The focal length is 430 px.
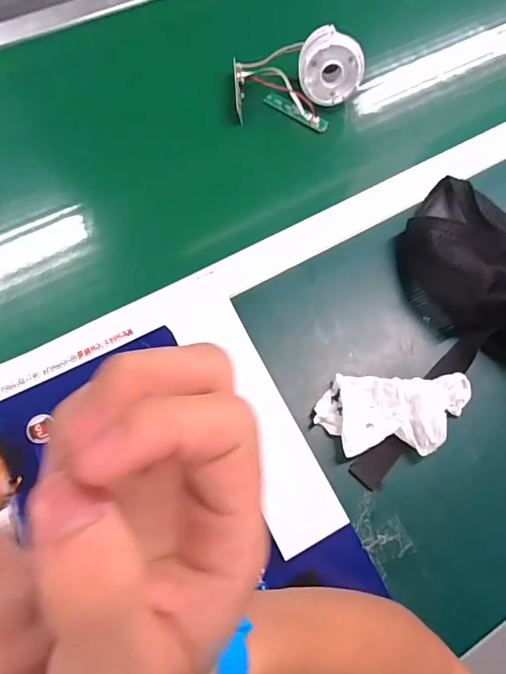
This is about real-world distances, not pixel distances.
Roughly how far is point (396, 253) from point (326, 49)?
0.752ft

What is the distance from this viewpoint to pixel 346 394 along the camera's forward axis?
37.4 centimetres

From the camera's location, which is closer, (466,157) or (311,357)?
(311,357)

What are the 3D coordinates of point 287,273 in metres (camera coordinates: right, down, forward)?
(0.034, -0.064, 0.433)

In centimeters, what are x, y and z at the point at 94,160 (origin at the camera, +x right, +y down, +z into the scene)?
(-35.1, -39.0, 95.6)

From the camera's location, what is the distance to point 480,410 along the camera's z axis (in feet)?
1.300

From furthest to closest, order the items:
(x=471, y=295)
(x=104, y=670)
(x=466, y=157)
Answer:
1. (x=466, y=157)
2. (x=471, y=295)
3. (x=104, y=670)

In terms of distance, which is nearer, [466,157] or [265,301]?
[265,301]

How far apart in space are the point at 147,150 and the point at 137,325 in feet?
2.023

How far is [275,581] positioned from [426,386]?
0.204 m

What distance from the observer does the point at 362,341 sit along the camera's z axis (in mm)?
422

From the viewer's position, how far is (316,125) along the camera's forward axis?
49.8cm

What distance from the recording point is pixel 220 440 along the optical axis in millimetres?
104

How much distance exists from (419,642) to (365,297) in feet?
0.935

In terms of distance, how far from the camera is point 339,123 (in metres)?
1.127

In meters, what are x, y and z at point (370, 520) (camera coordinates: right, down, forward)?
(0.097, 0.152, 0.358)

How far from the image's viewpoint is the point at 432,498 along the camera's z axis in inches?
14.56

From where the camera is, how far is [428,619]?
1.089ft

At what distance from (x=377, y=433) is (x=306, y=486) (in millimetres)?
75

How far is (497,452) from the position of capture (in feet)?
1.289

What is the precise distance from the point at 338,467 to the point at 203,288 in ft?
0.657

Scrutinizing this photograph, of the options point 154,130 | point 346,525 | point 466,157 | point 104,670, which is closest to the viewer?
point 104,670

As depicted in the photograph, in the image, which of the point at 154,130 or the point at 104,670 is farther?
the point at 154,130
